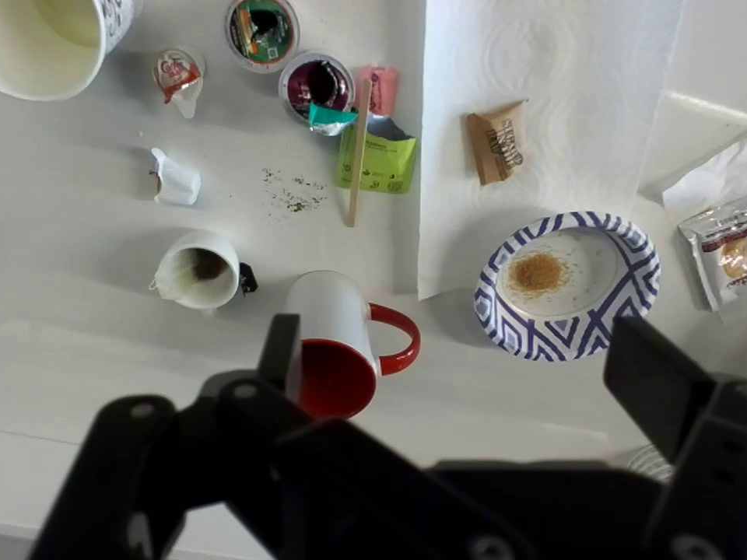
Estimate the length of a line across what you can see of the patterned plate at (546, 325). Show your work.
Physical size ≈ 14.7 cm
Opposite edges: (497, 344), (635, 226)
Size in pixels = √((635 − 497)² + (344 − 226)²) = 182 px
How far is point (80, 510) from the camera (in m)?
0.08
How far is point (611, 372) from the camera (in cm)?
15.9
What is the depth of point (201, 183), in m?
0.47
